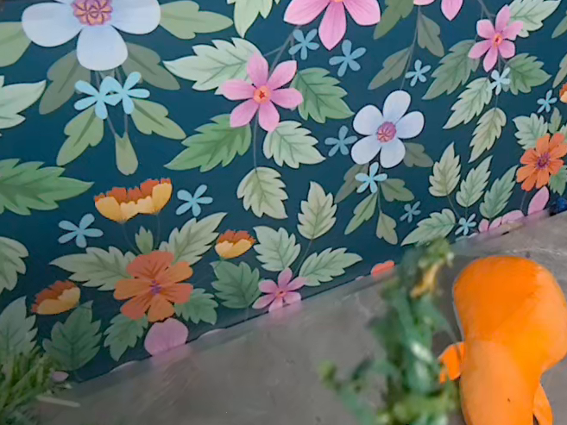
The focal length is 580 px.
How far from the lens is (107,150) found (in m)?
0.521

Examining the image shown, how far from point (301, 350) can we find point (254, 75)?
0.282 meters

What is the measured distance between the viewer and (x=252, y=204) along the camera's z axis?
1.979 feet

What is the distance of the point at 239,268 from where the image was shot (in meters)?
0.648

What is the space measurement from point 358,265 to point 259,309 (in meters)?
0.122

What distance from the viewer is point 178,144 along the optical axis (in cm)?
53.7

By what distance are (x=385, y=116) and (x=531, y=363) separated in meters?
0.270

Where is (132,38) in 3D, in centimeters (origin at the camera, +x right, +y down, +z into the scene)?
(-10.9, -12.6, 46.8)

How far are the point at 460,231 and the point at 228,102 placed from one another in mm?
373

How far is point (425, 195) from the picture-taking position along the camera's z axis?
681mm

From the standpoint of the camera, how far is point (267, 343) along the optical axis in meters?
0.656

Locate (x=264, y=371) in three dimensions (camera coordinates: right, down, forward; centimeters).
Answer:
(-1.2, 14.8, 63.2)

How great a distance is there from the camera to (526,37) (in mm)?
584

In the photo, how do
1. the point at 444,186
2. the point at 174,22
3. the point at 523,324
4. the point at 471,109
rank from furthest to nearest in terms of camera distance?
the point at 444,186 > the point at 471,109 > the point at 523,324 > the point at 174,22

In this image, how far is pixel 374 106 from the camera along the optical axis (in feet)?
1.894

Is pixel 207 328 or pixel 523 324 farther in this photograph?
pixel 207 328

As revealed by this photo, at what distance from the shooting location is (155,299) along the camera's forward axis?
635mm

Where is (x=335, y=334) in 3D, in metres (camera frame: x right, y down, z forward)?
(0.061, 0.122, 0.658)

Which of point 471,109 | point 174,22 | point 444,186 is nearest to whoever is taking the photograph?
point 174,22

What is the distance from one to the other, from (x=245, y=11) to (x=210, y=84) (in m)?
0.066

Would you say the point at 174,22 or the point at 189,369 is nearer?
the point at 174,22

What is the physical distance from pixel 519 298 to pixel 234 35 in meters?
0.354

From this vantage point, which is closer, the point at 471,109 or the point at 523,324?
the point at 523,324
